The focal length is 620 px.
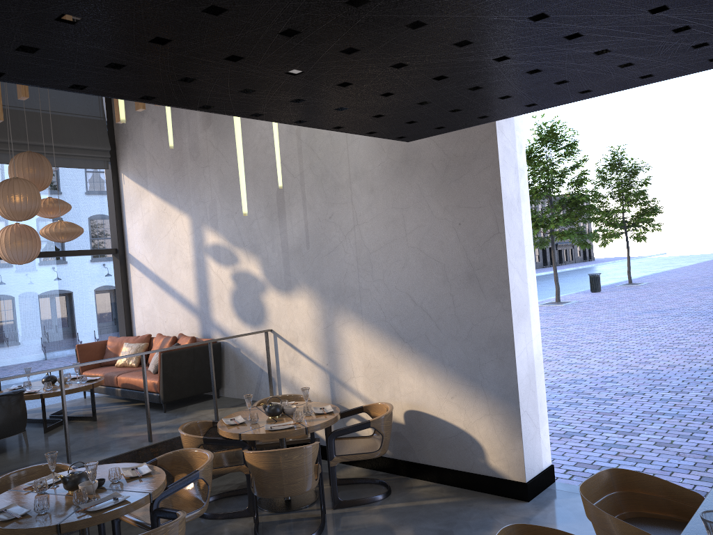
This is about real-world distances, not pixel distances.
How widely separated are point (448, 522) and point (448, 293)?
1.87 m

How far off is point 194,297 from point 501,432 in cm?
447

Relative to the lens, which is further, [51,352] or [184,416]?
[51,352]

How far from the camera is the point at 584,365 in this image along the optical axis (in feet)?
35.2

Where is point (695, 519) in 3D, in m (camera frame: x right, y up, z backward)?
(1.16, -0.86, -2.11)

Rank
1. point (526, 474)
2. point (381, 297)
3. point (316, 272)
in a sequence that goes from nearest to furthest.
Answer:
1. point (526, 474)
2. point (381, 297)
3. point (316, 272)

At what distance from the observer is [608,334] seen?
1394 centimetres

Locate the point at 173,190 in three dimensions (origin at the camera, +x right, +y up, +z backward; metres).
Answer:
(-2.42, 1.02, -8.17)

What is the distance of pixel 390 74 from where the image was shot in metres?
0.77

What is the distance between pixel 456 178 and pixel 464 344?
1436 millimetres

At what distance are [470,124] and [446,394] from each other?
4674mm

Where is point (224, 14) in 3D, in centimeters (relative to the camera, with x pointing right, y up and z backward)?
(-12, 22, -55)

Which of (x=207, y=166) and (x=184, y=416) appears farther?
(x=207, y=166)

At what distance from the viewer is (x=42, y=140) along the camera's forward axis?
27.2ft

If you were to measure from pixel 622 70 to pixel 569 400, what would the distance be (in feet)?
27.0

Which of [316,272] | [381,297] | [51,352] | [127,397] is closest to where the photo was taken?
[381,297]

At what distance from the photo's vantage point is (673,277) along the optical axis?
30630mm

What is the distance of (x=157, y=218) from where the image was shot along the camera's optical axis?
8.48 metres

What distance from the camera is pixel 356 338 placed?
619 centimetres

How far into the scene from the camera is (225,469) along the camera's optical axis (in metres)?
5.23

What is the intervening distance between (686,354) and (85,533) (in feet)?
33.7

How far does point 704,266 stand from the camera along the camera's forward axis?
38.2m

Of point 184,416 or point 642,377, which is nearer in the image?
point 184,416
